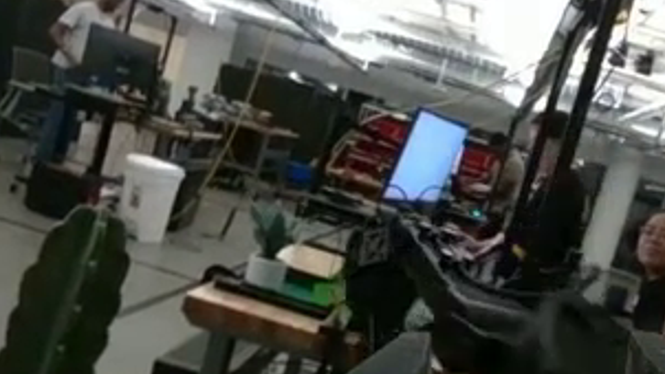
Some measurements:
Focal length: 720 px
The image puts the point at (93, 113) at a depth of 6.16 m.
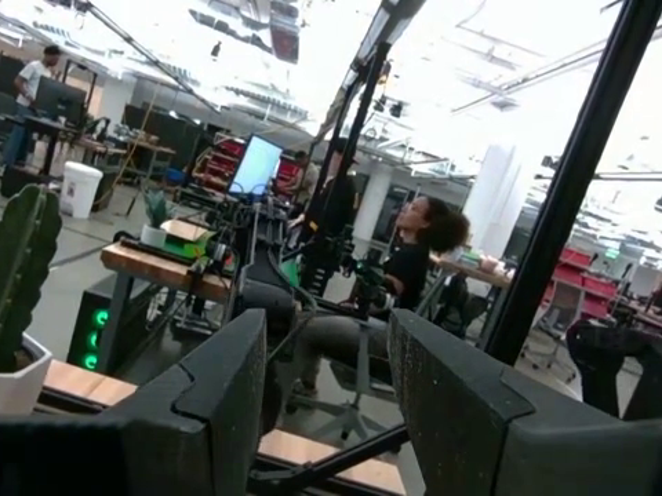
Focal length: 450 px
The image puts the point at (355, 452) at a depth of 0.65 m.
